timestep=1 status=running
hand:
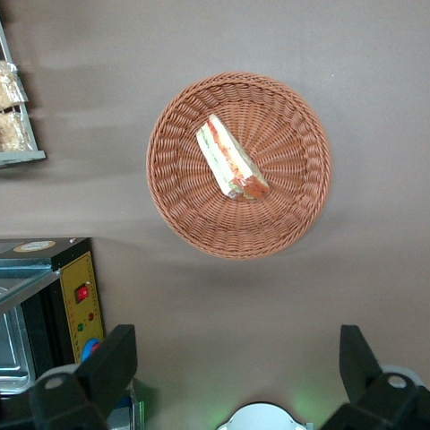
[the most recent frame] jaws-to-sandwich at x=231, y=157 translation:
3.7 cm to the left, 8.5 cm up and 35.7 cm forward
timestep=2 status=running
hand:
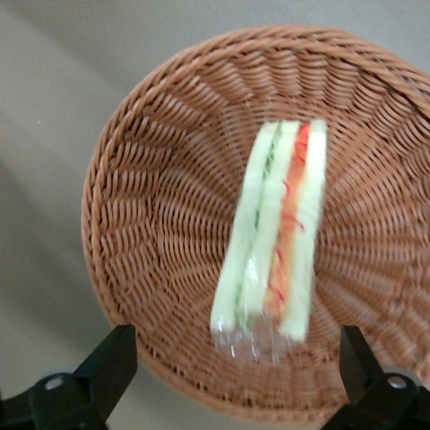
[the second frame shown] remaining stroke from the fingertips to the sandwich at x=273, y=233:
4.2 cm
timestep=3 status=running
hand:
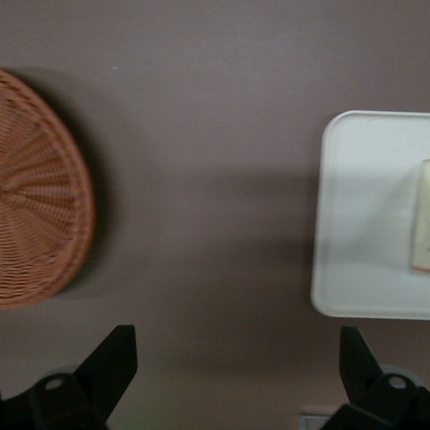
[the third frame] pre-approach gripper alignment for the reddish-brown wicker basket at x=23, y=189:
28.6 cm to the left and 4.5 cm up
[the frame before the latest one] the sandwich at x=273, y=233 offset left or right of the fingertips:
1.6 cm to the right
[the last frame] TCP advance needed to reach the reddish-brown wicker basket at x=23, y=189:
27.3 cm
